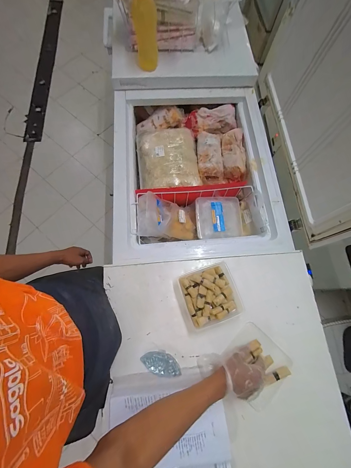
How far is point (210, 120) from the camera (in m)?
0.99
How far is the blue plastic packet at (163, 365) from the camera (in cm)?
57.0
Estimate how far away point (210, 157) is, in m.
0.92
